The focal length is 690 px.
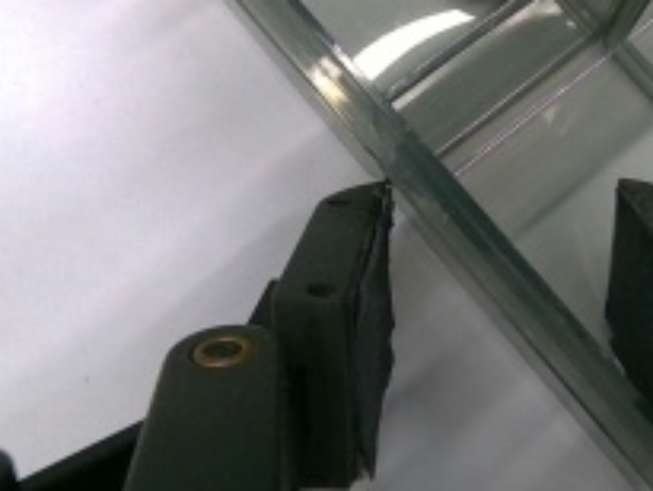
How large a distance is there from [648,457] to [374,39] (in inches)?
3.26

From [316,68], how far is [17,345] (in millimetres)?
67

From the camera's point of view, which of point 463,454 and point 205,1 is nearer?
point 463,454

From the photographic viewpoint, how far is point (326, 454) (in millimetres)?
71

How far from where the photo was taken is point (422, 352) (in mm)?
107

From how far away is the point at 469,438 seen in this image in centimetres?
10.4

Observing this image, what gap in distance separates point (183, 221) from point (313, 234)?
41 millimetres

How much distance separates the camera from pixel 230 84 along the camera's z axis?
0.395 ft

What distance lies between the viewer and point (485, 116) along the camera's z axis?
11.3cm

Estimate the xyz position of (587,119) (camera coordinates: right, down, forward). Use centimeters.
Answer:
(4.4, -2.1, 11.1)

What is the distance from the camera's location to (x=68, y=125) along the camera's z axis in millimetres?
122

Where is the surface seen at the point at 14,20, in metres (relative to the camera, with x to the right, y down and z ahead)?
(-0.051, -0.038, 0.127)

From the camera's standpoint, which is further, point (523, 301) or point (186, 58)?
point (186, 58)

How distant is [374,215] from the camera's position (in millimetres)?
86

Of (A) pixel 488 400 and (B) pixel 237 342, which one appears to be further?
(A) pixel 488 400

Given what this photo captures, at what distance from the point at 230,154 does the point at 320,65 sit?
4.3 centimetres

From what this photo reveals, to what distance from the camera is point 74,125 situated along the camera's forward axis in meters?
0.12
